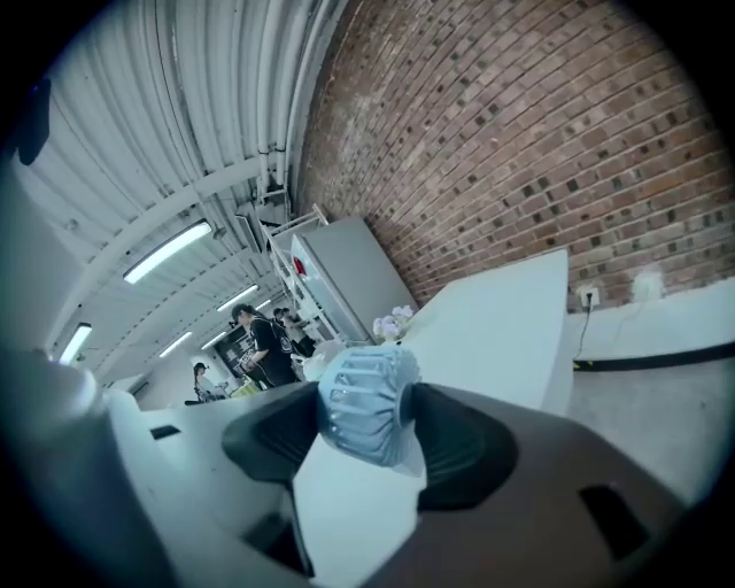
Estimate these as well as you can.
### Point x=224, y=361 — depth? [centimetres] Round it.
Around 401 cm.

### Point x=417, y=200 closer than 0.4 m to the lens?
nope

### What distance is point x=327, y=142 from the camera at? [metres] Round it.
1.18 m.

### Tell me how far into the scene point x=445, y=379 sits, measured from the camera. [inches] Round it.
14 in.

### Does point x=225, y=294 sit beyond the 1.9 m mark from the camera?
yep

